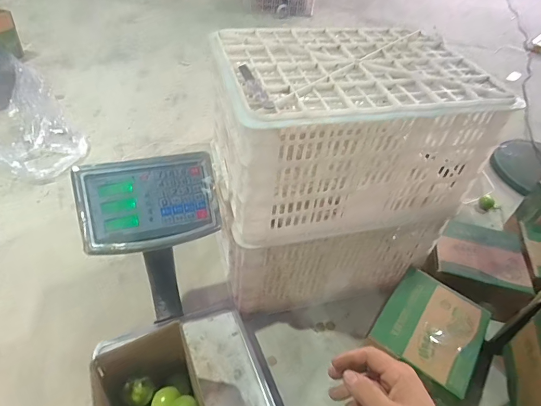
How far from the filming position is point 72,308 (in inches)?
32.84

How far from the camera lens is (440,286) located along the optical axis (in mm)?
818

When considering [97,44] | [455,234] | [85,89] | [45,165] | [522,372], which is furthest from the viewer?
[97,44]

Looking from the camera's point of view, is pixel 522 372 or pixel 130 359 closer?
pixel 130 359

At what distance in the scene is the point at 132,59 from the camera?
5.752 ft

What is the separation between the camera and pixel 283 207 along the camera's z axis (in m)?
0.664

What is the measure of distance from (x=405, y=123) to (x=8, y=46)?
5.723 feet

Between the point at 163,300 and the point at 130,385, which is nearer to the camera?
the point at 130,385

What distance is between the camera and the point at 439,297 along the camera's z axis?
80.4 centimetres

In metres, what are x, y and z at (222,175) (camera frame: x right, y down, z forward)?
(-0.103, -0.059, 0.798)

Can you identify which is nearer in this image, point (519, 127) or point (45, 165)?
point (45, 165)

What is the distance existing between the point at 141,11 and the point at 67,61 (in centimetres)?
71.5

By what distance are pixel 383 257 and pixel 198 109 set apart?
0.934 m

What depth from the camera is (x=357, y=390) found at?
0.357 meters

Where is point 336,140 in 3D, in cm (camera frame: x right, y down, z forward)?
(10.7, -10.0, 58.9)

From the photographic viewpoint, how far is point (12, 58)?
152.2 centimetres

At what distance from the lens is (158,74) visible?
1671mm

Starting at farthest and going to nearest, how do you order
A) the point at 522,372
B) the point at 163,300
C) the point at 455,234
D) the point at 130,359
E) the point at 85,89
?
the point at 85,89
the point at 455,234
the point at 163,300
the point at 522,372
the point at 130,359

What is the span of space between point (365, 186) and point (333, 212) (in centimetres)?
7.7

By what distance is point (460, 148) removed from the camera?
0.700 meters

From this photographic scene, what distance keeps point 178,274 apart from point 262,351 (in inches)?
11.00

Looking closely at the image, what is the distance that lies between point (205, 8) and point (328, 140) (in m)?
2.067

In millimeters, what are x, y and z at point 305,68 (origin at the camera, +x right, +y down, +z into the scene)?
(62, -241, 657)
